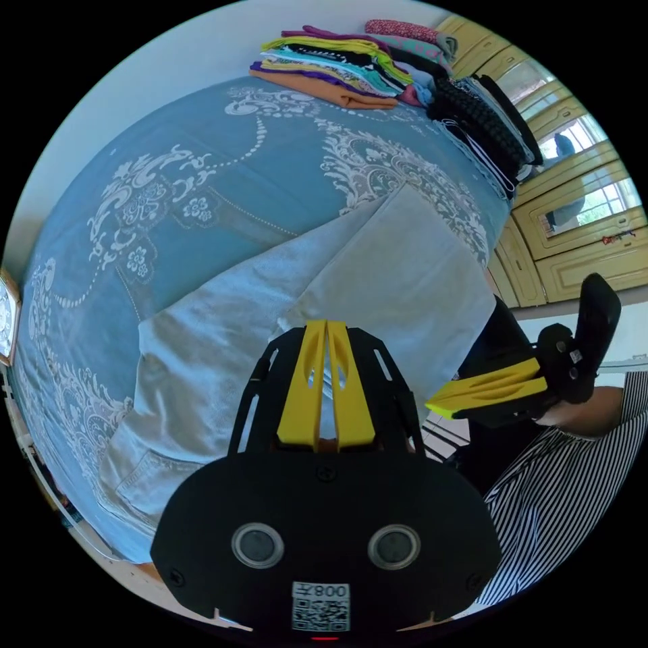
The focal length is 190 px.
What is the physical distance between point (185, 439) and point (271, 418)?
0.249 metres

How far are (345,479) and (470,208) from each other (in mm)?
739

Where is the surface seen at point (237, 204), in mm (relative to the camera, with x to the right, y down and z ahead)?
(-163, -226, 277)

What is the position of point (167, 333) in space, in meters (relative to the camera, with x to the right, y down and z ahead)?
(-0.230, 0.006, 0.213)

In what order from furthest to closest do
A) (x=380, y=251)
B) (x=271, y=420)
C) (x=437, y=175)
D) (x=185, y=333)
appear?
(x=437, y=175) > (x=380, y=251) > (x=185, y=333) > (x=271, y=420)

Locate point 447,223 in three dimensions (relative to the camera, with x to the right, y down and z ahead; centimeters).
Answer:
(31.4, -27.7, 39.1)

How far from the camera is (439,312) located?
1.052 feet

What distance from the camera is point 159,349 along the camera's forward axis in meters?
0.207

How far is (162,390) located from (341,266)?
332 mm

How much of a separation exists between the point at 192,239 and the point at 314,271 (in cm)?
22.5

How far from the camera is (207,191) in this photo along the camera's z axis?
265 millimetres

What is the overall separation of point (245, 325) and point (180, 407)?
15.5 cm

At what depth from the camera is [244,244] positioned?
0.276 metres

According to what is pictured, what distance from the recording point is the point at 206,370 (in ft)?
0.734

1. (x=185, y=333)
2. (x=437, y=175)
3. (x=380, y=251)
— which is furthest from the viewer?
(x=437, y=175)

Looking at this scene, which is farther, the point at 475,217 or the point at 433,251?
the point at 475,217

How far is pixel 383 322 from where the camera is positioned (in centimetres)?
29.3

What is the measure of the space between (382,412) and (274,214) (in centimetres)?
34.3

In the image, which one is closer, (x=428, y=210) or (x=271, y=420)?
(x=271, y=420)

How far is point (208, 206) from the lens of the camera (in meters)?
0.264

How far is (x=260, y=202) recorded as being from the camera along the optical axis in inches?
11.29

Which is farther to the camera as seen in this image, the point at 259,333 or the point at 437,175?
the point at 437,175

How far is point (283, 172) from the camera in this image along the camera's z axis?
30.1 cm
